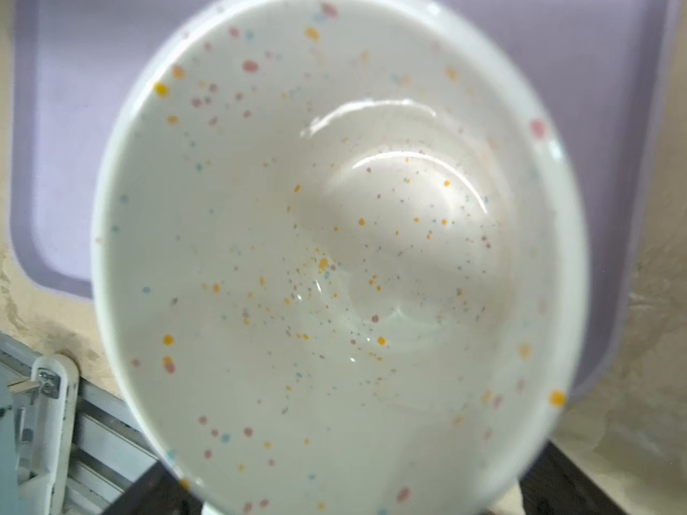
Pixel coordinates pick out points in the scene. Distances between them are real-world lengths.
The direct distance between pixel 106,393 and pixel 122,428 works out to 0.9 in.
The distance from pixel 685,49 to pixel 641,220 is 2.1 in.
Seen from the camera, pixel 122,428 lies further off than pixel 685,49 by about 4.2 in.
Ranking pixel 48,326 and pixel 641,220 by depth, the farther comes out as pixel 48,326.
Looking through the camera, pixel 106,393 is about 8.9 in away.
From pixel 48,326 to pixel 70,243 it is 2.2 in.
